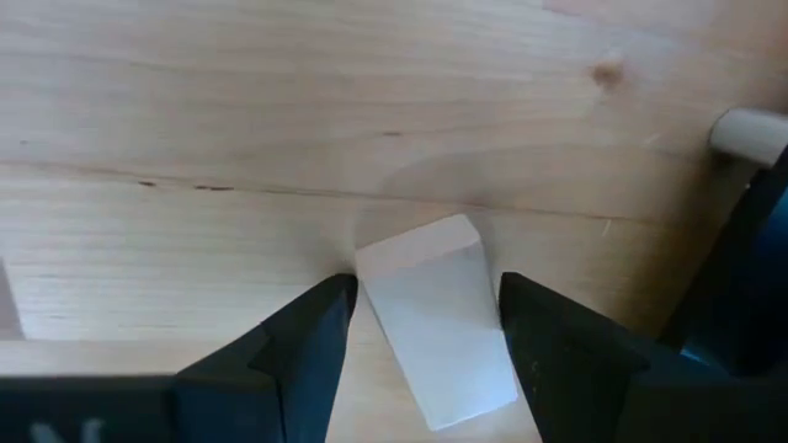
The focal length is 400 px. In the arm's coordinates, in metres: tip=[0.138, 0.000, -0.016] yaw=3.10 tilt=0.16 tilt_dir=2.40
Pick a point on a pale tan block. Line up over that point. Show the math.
Pale tan block: pixel (438, 321)
Where the gripper would land: (433, 289)
Gap right in the picture ≈ -0.001 m
Gap up in the picture ≈ -0.004 m
Picture right, in the arm's axes = (cos(yaw), sin(yaw)) = (cos(3.10), sin(3.10)) = (-0.999, 0.042)
Picture up, in the arm's axes = (-sin(yaw), cos(yaw)) = (-0.042, -0.999)
Move = gap right × picture right + gap up × picture up = -0.001 × (-0.999, 0.042) + (-0.004) × (-0.042, -0.999) = (0.001, 0.004) m
Target = tip + move = (0.138, 0.000) + (0.001, 0.004) = (0.139, 0.004) m
Length of the move = √(0.001² + 0.004²) = 0.004 m
Lined up before moving (within 0.02 m)? 0.004 < 0.02, so yes
